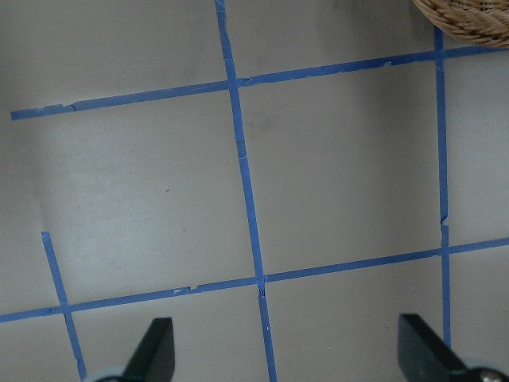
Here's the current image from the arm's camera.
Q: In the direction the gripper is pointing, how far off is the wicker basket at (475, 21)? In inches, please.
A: 8.9 inches.
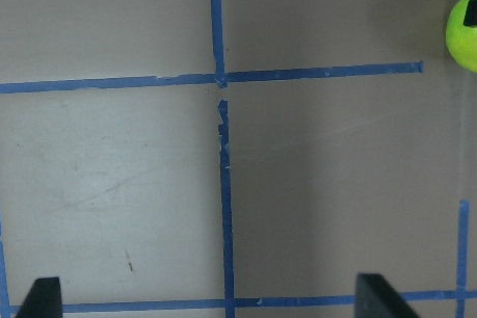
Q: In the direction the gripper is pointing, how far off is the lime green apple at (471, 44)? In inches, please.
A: 10.5 inches.
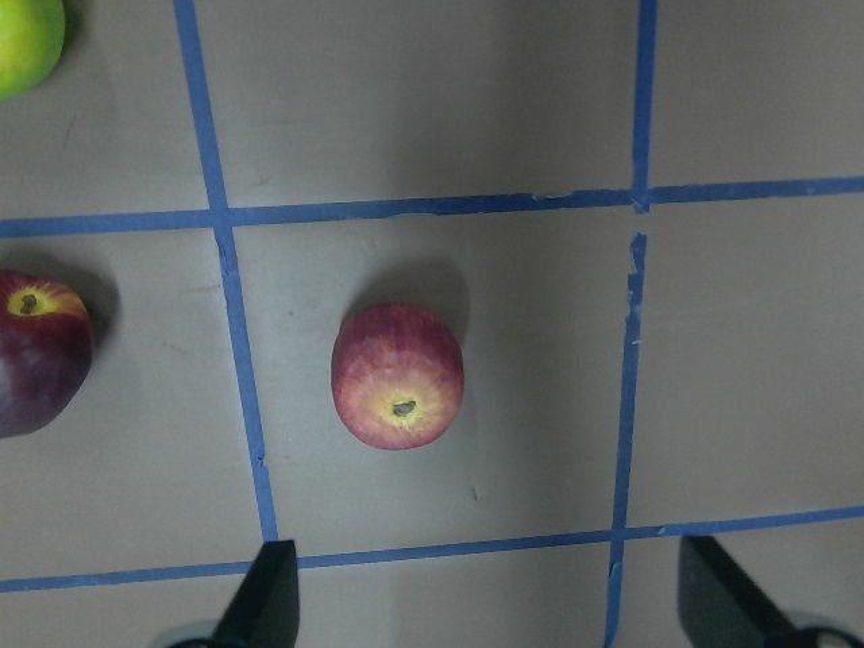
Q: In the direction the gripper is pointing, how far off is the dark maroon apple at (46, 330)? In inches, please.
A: 6.1 inches.
